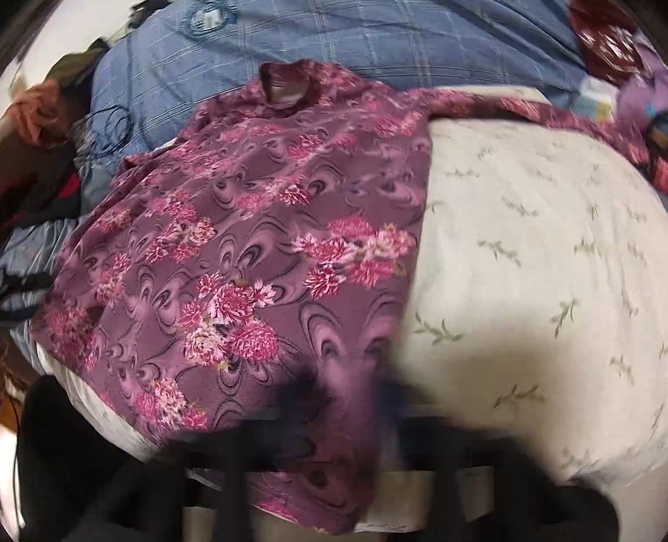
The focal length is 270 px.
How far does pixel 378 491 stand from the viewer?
83mm

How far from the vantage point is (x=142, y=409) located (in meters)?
0.12

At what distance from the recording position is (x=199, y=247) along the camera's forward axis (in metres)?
0.17

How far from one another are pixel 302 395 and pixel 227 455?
48mm

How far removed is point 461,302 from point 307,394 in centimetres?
8.0

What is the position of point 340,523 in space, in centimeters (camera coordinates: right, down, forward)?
(0.3, 11.0, 8.1)

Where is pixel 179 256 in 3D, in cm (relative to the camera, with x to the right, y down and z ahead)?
(-10.9, -1.2, 17.1)

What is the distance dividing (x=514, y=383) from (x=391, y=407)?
2.16 inches

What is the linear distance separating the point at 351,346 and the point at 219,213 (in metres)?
0.15

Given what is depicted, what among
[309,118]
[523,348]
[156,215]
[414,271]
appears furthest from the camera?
[309,118]

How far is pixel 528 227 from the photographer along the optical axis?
5.11 inches

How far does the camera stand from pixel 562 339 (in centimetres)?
9.0

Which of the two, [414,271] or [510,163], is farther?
[510,163]

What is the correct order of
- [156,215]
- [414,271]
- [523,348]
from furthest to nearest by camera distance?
1. [156,215]
2. [414,271]
3. [523,348]

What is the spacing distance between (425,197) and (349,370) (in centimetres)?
11.5

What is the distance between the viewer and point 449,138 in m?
0.22

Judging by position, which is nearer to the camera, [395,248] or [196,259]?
[395,248]

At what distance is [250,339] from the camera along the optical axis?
0.409ft

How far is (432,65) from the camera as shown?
344mm

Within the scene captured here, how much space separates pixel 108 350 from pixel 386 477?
7.71 inches

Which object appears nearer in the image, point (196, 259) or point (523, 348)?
point (523, 348)

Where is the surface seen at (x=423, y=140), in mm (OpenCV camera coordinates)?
(74, -110, 201)

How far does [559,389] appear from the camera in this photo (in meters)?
0.08
